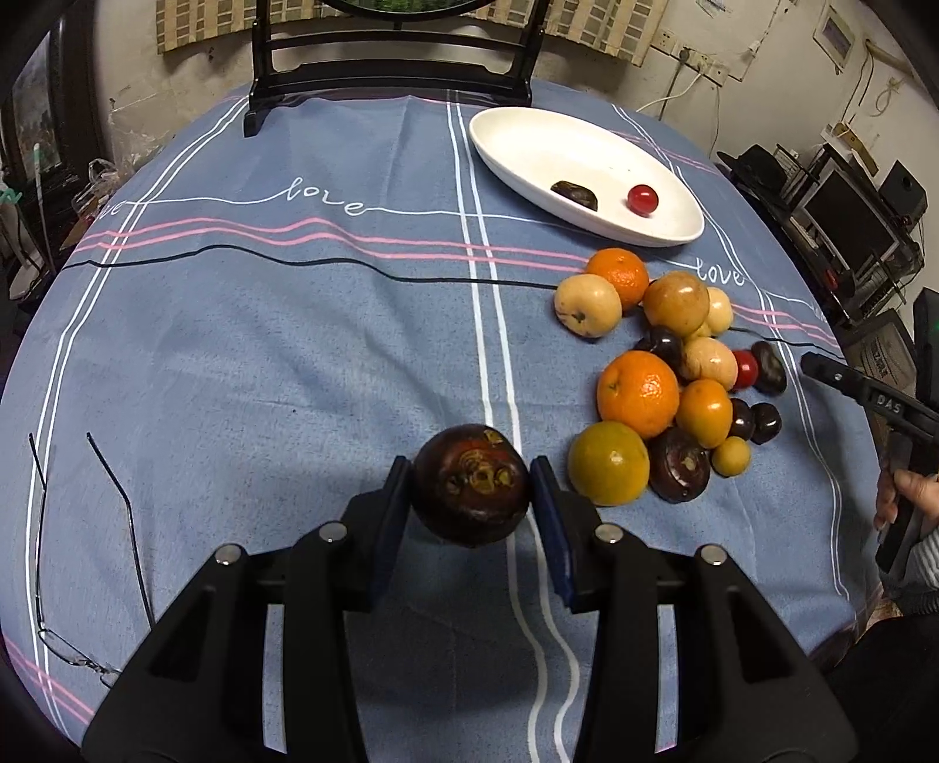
Prompt: In a depth visualization where nearer surfaces are drawn brighter, which would appear brighter, the dark brown round fruit located at (470, 493) or the tan fruit located at (588, 306)?
Response: the dark brown round fruit

Prompt: Pulled directly away from the camera, would the tan fruit located at (588, 306) lead the way ahead of the dark brown round fruit located at (470, 493)?
Response: yes

